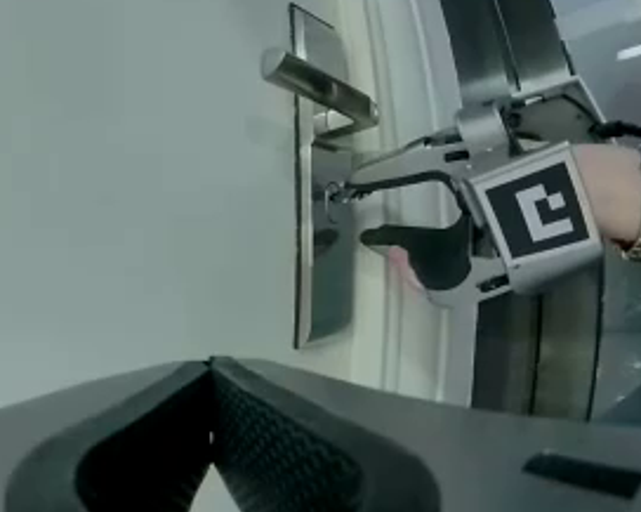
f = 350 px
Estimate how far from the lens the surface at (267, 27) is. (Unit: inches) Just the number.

11.2

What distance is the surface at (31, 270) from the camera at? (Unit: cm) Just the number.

15.2

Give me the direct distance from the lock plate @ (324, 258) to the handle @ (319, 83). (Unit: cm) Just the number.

15.3

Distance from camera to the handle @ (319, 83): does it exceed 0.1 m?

Yes.

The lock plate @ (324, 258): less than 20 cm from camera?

No.

